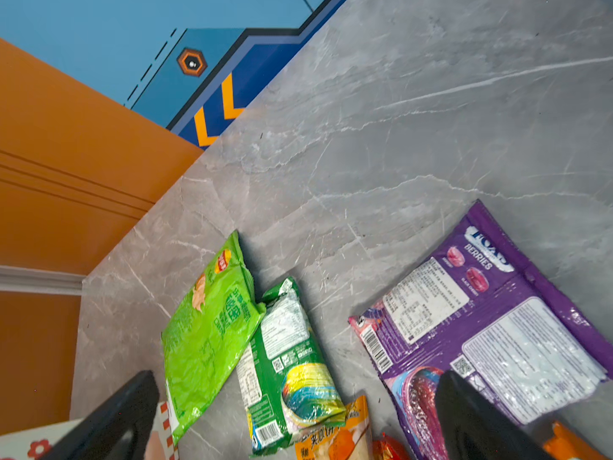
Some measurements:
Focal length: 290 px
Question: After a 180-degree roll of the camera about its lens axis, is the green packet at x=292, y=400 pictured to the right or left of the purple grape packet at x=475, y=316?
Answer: Right

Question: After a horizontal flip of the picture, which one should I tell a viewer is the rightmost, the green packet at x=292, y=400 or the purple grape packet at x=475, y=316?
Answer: The green packet

